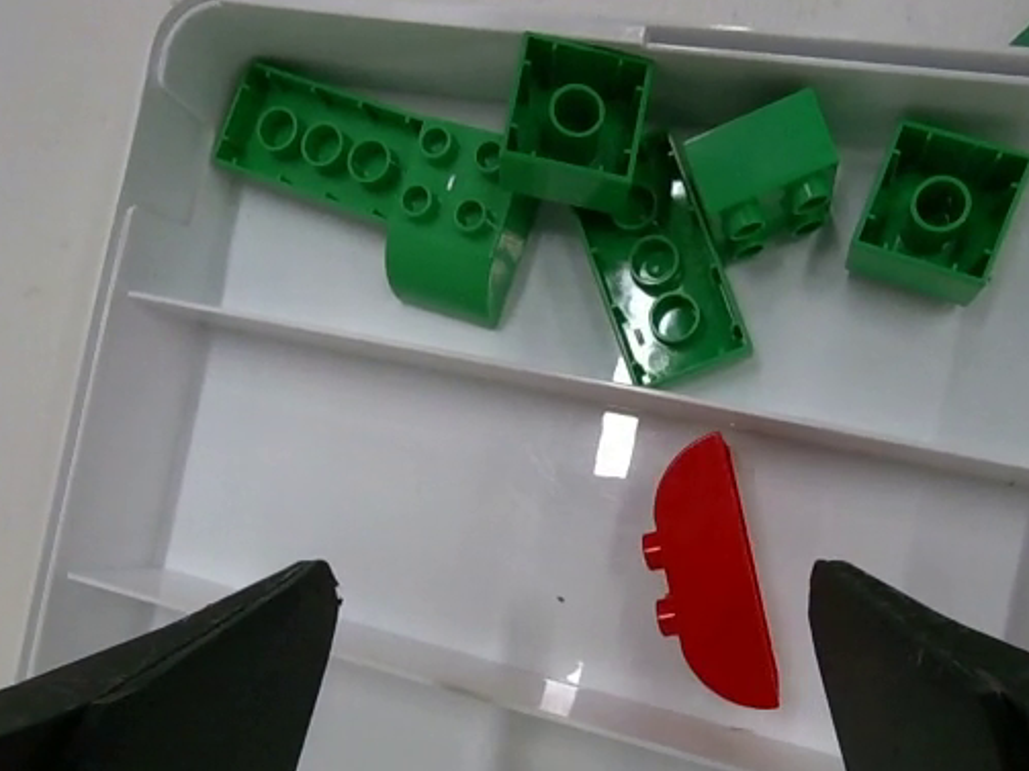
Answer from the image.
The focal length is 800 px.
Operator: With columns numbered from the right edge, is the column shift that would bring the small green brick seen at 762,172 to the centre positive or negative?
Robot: Positive
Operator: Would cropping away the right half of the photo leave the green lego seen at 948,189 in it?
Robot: No
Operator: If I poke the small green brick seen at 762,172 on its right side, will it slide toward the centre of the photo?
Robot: Yes
